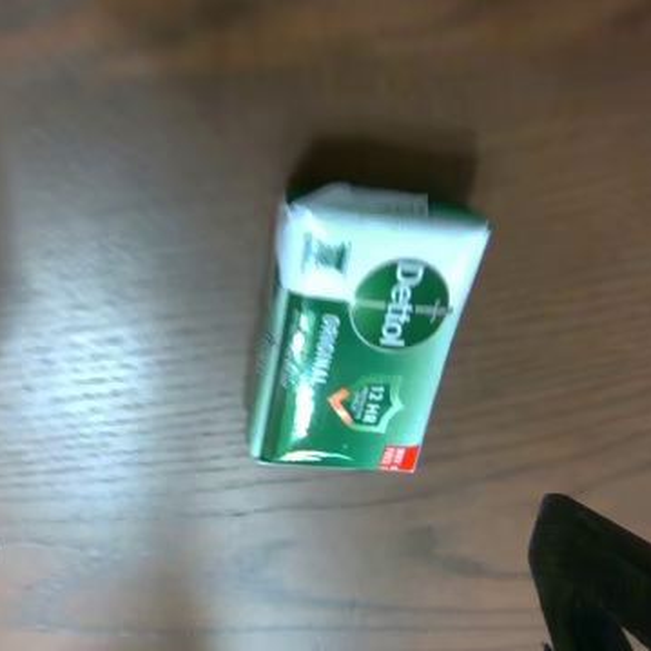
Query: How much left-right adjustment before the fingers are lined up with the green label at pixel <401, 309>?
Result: Right by 41 mm
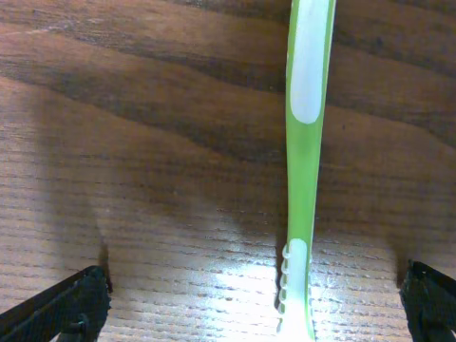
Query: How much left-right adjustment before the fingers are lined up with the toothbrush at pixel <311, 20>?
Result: Right by 16 mm
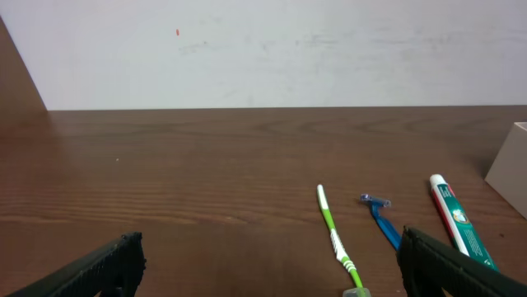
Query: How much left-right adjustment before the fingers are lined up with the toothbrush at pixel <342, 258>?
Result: Right by 78 mm
